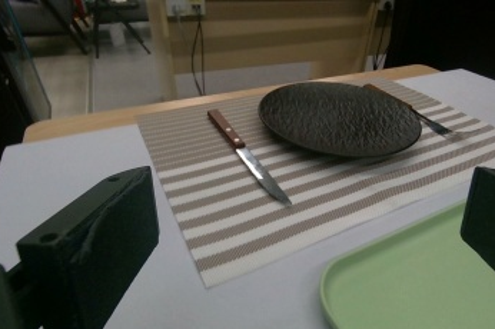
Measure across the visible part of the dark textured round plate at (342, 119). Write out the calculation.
Physical size ≈ 20.2 cm
Edge pixels: (259, 107), (419, 130)
Apparent size = sqrt((419 - 259)^2 + (130 - 107)^2) = 162 px
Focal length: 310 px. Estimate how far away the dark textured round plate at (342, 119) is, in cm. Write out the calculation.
Distance from the camera = focal length * physical size / apparent size = 310 * 20.2 / 162 = 38.7 cm
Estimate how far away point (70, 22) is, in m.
2.695
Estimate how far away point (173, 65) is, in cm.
149.2
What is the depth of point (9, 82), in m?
1.110
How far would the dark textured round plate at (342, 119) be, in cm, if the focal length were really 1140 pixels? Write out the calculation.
Distance from the camera = focal length * physical size / apparent size = 1140 * 20.2 / 162 = 142.1 cm
